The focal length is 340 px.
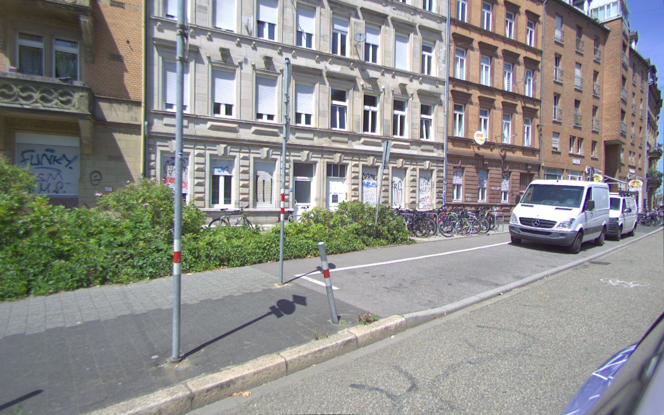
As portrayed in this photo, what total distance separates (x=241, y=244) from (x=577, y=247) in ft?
33.3

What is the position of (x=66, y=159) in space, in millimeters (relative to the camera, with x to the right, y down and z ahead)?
(-9397, -1536, 12341)

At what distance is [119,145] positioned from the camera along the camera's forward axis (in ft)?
42.2

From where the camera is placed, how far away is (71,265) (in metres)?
5.40

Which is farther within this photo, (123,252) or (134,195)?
(134,195)

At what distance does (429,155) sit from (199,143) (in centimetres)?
1202

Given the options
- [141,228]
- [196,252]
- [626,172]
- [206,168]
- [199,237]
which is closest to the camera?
[196,252]

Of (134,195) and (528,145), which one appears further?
(528,145)

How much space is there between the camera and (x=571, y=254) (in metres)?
10.2

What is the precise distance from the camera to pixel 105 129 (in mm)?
12665

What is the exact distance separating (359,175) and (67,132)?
12089 mm

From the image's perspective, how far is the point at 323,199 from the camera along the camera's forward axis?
16.6 meters

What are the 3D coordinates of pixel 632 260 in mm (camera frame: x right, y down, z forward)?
(8462, 1515, 9533)

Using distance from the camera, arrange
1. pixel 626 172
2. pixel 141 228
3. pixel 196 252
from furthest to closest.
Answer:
pixel 626 172
pixel 141 228
pixel 196 252

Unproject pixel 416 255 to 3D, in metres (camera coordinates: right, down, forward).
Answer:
(2.30, 1.29, 8.85)

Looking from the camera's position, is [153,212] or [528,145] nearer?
[153,212]

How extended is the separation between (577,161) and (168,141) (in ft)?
92.9

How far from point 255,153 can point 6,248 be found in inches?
416

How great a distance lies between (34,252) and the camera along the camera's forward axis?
521 centimetres

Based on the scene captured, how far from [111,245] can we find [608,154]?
38207 millimetres

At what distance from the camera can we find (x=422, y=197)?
19.3 metres

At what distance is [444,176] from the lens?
1966cm

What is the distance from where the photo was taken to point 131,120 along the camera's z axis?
42.5ft
